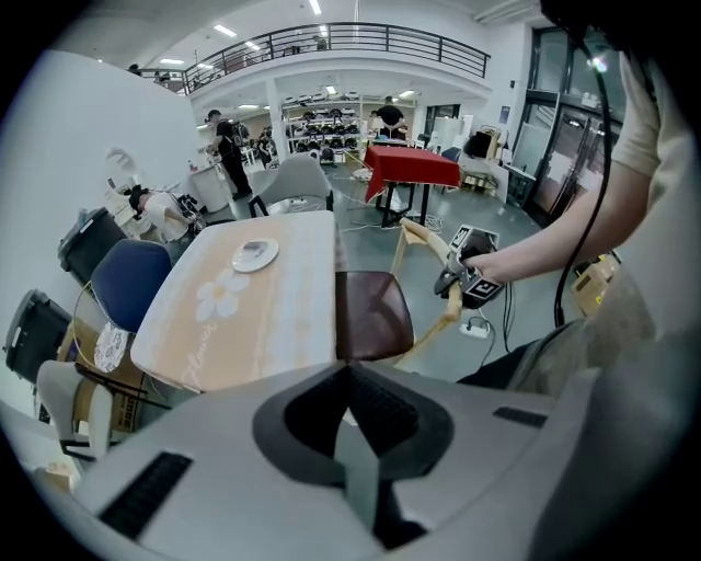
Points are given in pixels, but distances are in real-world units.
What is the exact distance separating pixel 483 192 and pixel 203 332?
4.759 meters

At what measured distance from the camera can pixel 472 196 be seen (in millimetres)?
2552

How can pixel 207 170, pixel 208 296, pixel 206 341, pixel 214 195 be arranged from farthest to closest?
pixel 214 195, pixel 207 170, pixel 208 296, pixel 206 341

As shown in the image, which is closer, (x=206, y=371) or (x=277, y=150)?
(x=206, y=371)

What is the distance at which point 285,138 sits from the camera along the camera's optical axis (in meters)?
3.320

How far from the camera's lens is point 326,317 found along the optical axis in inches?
13.04

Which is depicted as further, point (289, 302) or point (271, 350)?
point (289, 302)

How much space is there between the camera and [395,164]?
3.555 ft

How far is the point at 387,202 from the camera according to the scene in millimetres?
1503

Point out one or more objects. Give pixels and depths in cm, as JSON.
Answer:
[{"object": "beige checked cloth", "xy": [287, 301], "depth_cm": 35.9}]

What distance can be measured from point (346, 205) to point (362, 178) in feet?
2.081

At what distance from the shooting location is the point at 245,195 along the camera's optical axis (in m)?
2.607

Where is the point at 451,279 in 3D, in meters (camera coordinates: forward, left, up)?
(0.352, -0.248, 0.003)

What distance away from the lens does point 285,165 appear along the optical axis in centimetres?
91.2

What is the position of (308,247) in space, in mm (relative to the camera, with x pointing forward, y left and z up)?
(477, 114, 101)

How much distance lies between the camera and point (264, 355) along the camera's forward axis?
0.926ft

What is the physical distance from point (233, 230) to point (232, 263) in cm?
23.1

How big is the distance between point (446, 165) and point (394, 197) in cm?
124.2
